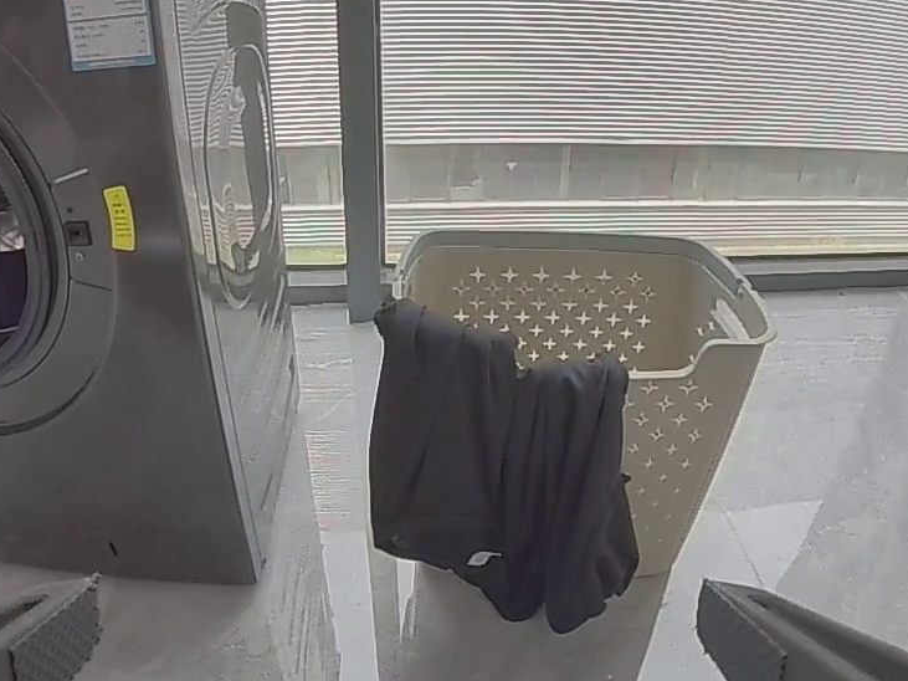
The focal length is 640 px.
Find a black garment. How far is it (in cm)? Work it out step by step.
Location: (492, 460)
Endpoints: (369, 461), (620, 472)
Size in the image = √((620 − 369)² + (472 − 461)²) = 251 px
Physical size ≈ 23.2 cm
Distance = focal length × physical size / size in the image = 640 × 23.2 / 251 = 59.2 cm
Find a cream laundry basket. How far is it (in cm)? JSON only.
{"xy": [666, 307], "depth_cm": 78.0}
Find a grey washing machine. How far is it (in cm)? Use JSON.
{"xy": [45, 267], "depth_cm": 52.2}
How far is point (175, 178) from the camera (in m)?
0.481
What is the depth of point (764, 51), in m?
1.200
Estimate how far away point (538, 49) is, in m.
1.204
